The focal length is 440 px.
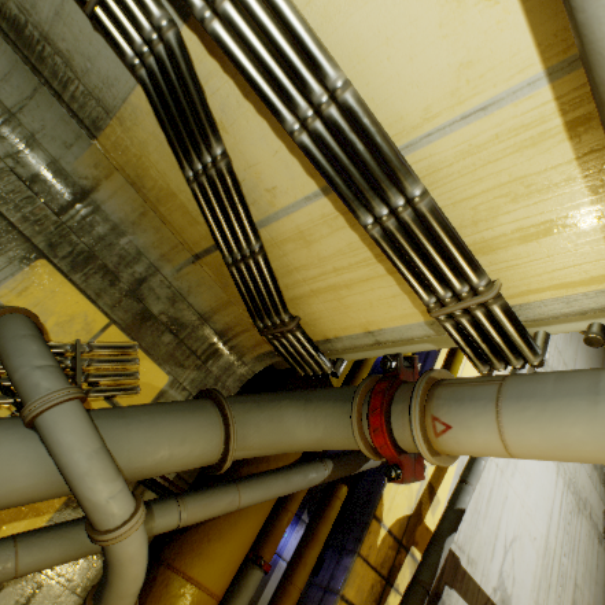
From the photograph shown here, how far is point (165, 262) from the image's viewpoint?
374 centimetres

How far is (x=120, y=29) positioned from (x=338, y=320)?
2.12 meters

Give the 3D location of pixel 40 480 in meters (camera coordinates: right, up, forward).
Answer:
(-1.41, -0.97, 2.38)

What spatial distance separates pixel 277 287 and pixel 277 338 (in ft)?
1.80

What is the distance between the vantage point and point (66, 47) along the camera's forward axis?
2831mm

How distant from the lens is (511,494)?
24.5 ft

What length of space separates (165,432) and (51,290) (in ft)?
4.50

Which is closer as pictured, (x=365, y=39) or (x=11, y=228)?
(x=365, y=39)

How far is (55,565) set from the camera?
2.66m

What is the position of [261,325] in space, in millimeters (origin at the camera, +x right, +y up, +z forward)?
(-331, -206, 3655)

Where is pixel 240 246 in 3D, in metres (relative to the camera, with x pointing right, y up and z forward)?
(-0.41, 0.37, 3.08)

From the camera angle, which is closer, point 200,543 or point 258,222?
point 258,222

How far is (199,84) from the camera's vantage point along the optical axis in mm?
2451

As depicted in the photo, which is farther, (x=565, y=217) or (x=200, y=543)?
(x=200, y=543)

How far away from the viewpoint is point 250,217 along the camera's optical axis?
2.92 metres

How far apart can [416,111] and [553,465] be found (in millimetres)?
9592

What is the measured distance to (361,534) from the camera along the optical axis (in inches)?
193

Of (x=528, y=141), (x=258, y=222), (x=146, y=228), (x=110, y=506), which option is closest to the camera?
(x=528, y=141)

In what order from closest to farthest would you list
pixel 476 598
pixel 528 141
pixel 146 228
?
pixel 528 141
pixel 146 228
pixel 476 598

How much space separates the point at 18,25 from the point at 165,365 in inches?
95.8

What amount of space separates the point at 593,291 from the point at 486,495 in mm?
5960

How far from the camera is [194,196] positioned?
2.98m

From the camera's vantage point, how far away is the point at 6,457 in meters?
2.30
